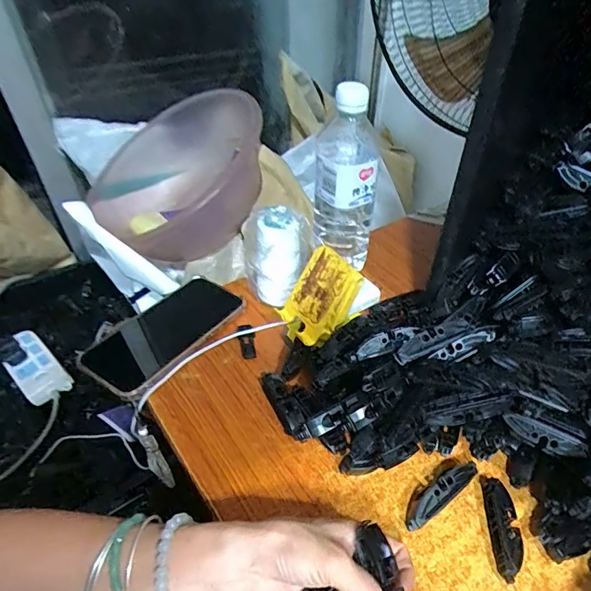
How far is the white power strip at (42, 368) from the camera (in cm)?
82.1
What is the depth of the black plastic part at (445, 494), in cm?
36.7
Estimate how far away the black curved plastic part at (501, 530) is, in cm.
35.4
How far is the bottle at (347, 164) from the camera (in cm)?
49.6
